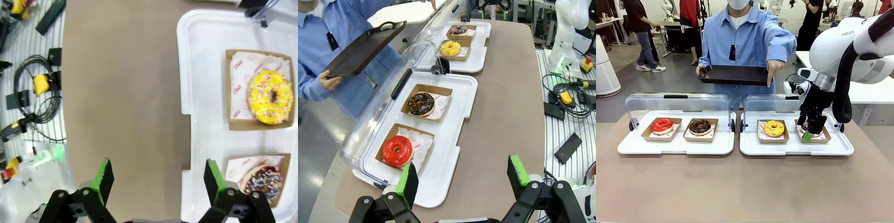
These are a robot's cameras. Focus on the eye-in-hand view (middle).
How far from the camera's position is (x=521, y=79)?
59.9 centimetres

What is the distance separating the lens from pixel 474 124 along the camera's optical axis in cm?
51.4

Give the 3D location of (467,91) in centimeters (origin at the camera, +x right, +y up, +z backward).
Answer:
(7.4, 7.7, -58.2)

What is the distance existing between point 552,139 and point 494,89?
320 millimetres

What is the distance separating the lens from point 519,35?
0.795 meters

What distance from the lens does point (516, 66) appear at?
64.7 cm

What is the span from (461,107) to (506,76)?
0.239 metres

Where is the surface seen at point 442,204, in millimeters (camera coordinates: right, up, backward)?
(-11, -231, -387)

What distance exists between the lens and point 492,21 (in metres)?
0.917

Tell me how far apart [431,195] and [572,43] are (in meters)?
0.954

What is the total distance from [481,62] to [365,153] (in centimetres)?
54.1

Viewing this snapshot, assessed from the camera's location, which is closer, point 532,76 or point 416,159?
point 416,159

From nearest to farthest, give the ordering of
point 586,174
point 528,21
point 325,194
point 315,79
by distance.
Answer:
point 586,174, point 315,79, point 325,194, point 528,21

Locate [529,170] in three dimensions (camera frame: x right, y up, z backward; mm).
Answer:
(227, -154, -405)

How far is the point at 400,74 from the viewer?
39.8 centimetres

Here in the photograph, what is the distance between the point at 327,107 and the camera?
1946 millimetres

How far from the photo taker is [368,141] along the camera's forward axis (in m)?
0.306

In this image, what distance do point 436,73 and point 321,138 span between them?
1.883 meters

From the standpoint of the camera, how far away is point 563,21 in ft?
2.044

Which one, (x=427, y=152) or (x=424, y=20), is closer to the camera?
(x=427, y=152)

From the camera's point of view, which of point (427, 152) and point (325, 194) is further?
point (325, 194)

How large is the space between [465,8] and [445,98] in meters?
0.597

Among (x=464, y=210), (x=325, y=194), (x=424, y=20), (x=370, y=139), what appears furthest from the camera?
(x=325, y=194)
